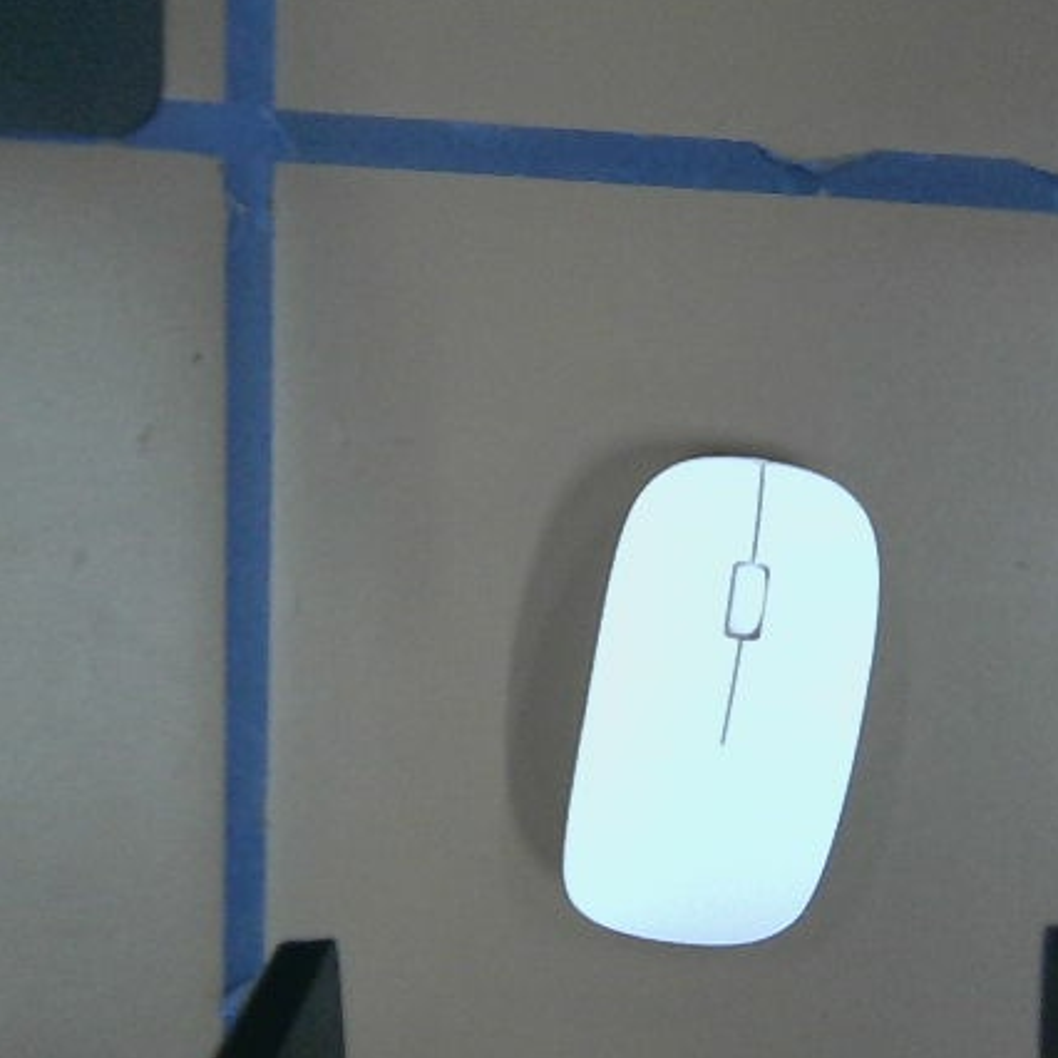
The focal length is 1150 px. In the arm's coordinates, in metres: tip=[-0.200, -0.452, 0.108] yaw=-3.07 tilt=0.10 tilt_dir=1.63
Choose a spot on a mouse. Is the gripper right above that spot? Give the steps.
Mouse: at (733, 651)
Going straight down, the gripper lands at: (658, 747)
Offset right in the picture ~ 0.016 m
Offset up in the picture ~ 0.021 m
Picture right, in the arm's axes = (cos(yaw), sin(yaw)) = (cos(-3.07), sin(-3.07)) = (-0.997, -0.072)
Picture up, in the arm's axes = (-sin(yaw), cos(yaw)) = (0.072, -0.997)
Move = offset right * picture right + offset up * picture up = 0.016 * (-0.997, -0.072) + 0.021 * (0.072, -0.997) = (-0.014, -0.022) m
Target = tip + move = (-0.200, -0.452) + (-0.014, -0.022) = (-0.214, -0.474) m
Length of the move = sqrt((-0.014)**2 + (-0.022)**2) = 0.026 m
Lined up (within 0.02 m)? 0.026 >= 0.02, so no
